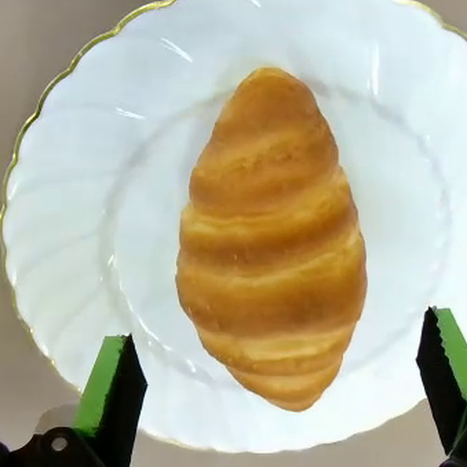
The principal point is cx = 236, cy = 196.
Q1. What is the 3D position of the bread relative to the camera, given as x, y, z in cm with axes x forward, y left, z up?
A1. (15.8, -1.1, -1.4)

